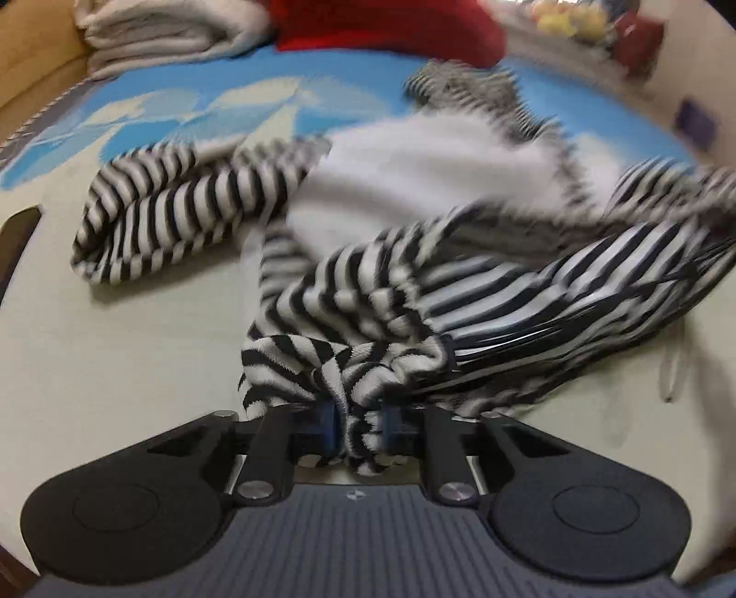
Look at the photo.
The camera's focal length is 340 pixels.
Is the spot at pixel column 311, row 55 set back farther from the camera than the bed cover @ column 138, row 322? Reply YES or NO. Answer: YES
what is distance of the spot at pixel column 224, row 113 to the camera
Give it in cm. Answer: 38.6 centimeters
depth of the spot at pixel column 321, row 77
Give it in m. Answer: 0.486 meters
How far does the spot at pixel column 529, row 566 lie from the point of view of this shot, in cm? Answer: 3.8 centimeters
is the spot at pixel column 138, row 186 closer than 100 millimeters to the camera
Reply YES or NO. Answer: NO
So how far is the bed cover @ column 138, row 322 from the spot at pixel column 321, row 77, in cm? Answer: 49.4 centimeters
